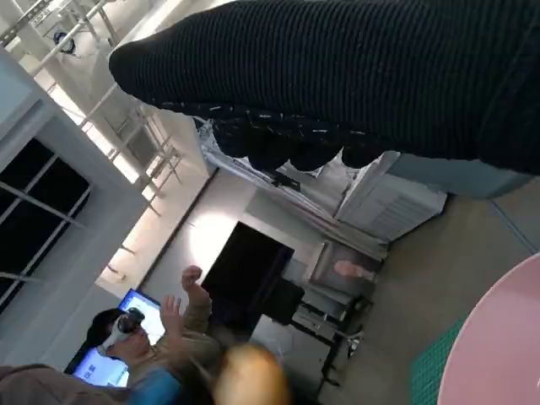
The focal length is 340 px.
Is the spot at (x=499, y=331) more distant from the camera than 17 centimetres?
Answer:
Yes
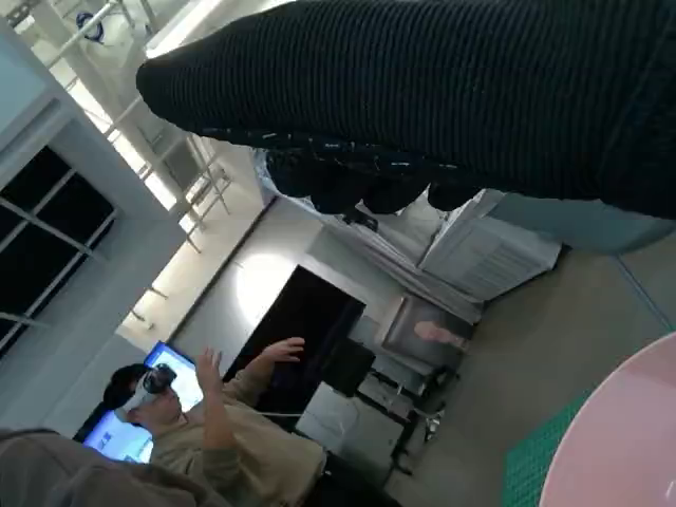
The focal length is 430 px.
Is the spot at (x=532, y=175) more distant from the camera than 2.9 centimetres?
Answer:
Yes
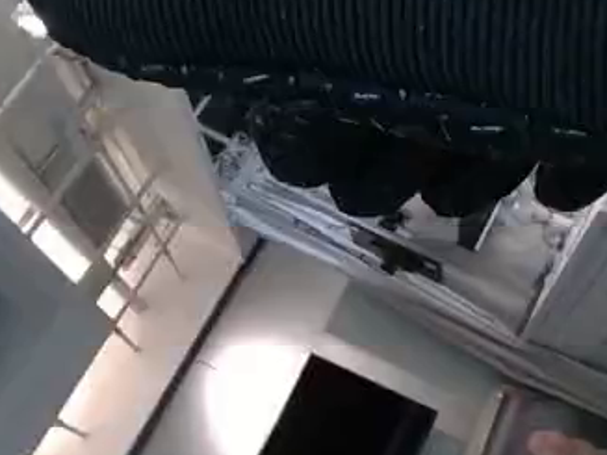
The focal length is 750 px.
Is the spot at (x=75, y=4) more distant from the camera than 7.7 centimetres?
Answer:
Yes
